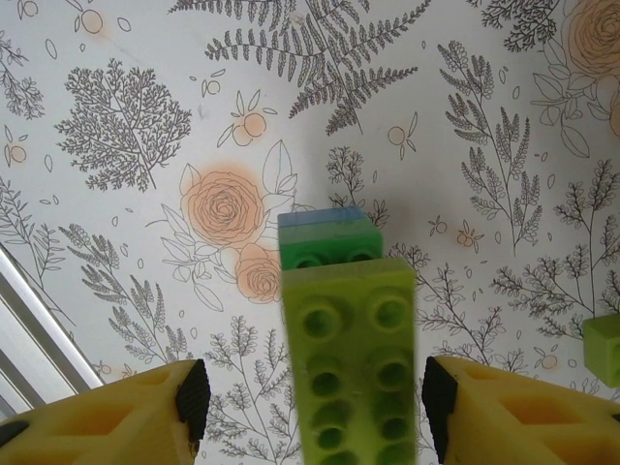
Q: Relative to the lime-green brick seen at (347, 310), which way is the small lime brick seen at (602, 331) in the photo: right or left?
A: Right.
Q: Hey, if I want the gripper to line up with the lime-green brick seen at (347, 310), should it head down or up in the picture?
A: Up.
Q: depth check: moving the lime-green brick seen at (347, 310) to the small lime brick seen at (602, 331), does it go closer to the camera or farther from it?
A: Farther.
